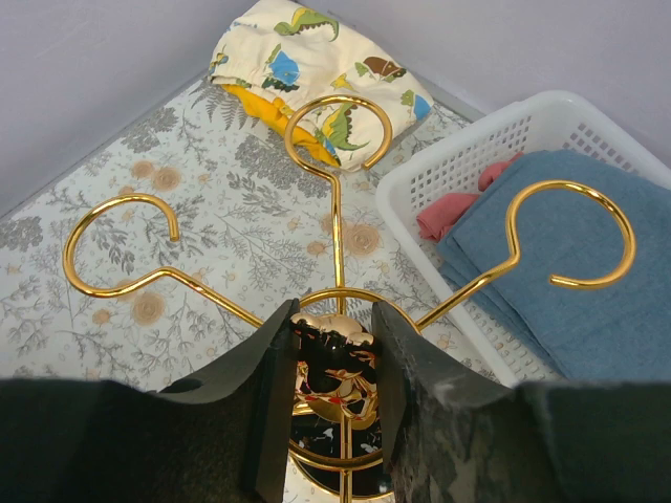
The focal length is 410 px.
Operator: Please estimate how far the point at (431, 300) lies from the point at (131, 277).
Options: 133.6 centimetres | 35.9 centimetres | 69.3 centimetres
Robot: 35.9 centimetres
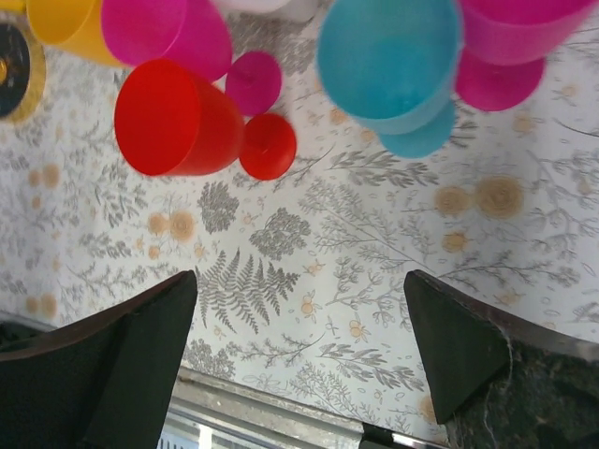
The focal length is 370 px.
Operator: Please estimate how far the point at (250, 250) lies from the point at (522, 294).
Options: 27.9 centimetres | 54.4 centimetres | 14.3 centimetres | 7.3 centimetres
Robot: 27.9 centimetres
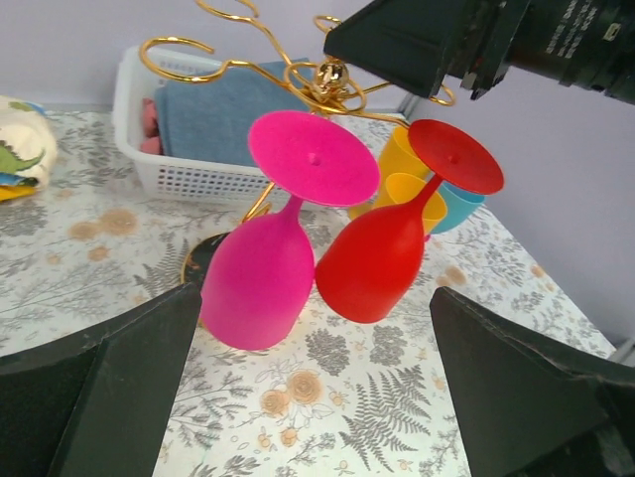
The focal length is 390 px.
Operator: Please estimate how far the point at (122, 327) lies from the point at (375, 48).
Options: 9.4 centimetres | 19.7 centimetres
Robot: 19.7 centimetres
